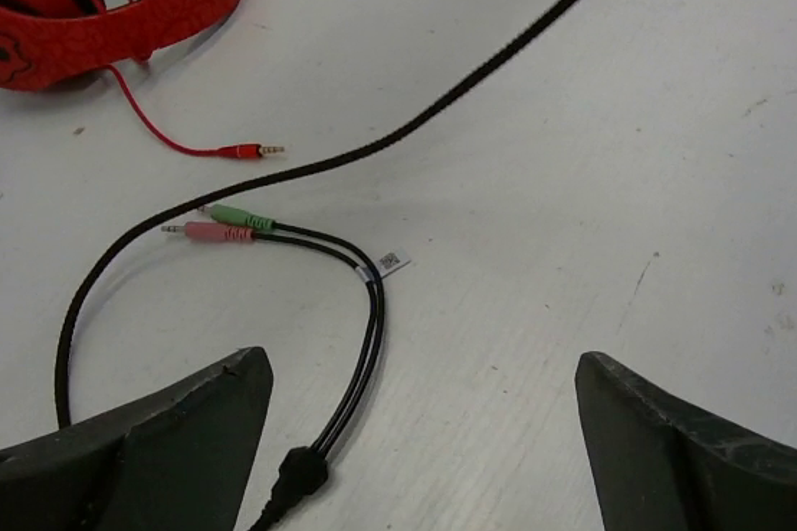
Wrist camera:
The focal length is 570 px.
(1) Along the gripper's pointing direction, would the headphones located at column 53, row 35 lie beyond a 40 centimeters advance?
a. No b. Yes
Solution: a
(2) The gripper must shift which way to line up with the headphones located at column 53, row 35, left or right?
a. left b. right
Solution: a
